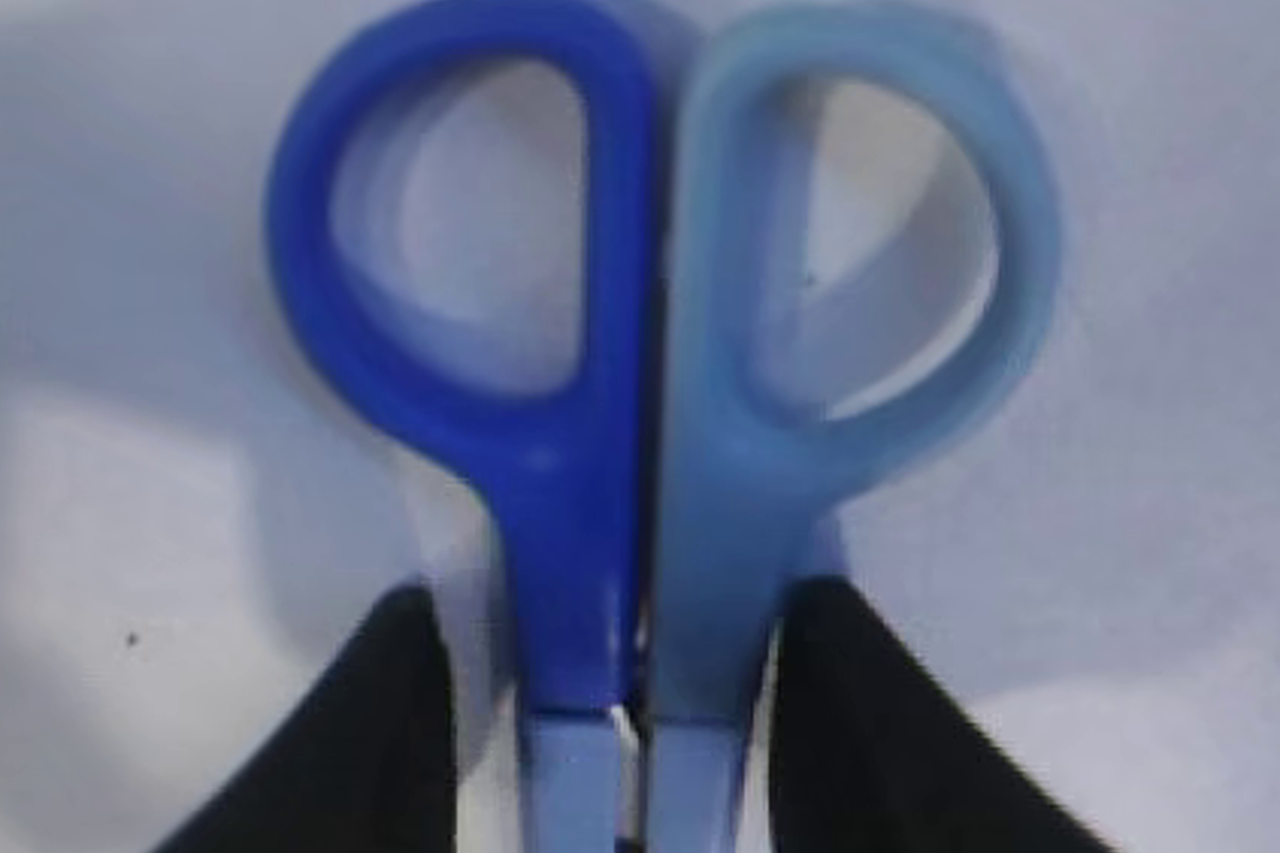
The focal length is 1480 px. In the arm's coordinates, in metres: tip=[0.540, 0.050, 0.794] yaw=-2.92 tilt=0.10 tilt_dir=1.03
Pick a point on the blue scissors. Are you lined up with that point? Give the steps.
Blue scissors: at (658, 494)
Going straight down, the gripper lands at: (606, 630)
Offset right in the picture ~ 0.004 m
Offset up in the picture ~ 0.018 m
Picture right, in the arm's axes = (cos(yaw), sin(yaw)) = (cos(-2.92), sin(-2.92)) = (-0.976, -0.220)
Picture up, in the arm's axes = (-sin(yaw), cos(yaw)) = (0.220, -0.976)
Move = offset right * picture right + offset up * picture up = 0.004 * (-0.976, -0.220) + 0.018 * (0.220, -0.976) = (0.000, -0.018) m
Target = tip + move = (0.540, 0.050) + (0.000, -0.018) = (0.540, 0.032) m
Distance to move = sqrt(0.000**2 + (-0.018)**2) = 0.018 m
Lined up (within 0.02 m)? 0.018 < 0.02, so yes
